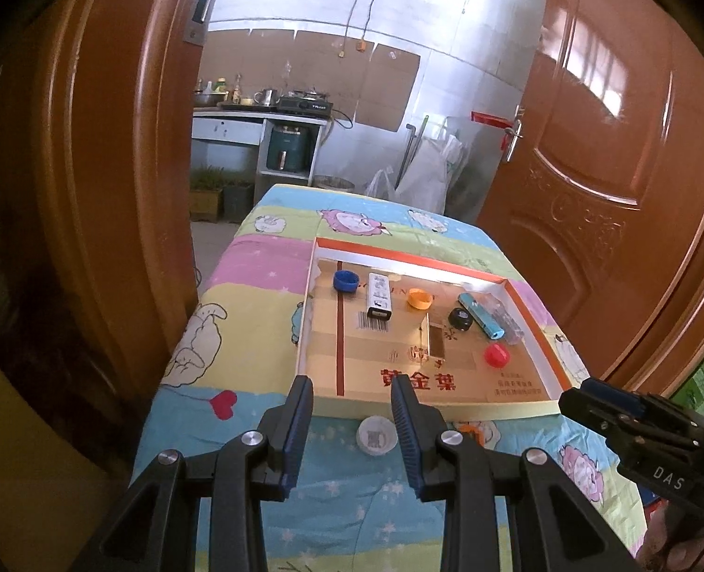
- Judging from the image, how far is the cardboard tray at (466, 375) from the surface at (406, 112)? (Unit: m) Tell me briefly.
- The distance is about 2.09 m.
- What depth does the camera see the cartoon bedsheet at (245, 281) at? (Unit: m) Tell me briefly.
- Roughly 0.31 m from the viewpoint.
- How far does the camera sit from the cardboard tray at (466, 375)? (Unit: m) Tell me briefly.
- Somewhere near 0.27 m.
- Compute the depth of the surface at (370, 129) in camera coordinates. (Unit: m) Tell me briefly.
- Approximately 1.86 m.
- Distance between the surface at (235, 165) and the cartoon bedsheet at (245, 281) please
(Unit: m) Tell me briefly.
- 1.80 m or so.
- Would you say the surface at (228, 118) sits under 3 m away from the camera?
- Yes
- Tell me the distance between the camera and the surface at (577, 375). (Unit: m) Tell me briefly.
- Around 0.31 m.
